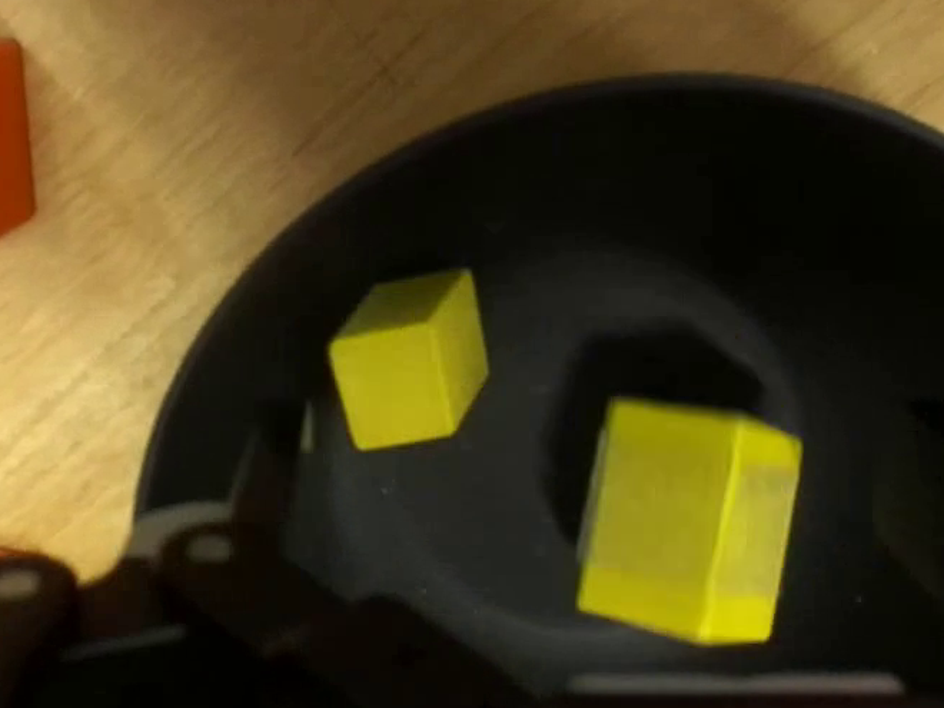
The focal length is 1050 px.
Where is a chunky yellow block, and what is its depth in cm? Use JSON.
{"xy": [685, 525], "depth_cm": 19.5}
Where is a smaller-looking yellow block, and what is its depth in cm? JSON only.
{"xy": [409, 361], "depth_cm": 18.8}
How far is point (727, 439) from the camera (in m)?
0.19
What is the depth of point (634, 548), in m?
0.20
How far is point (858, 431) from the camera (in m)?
0.21
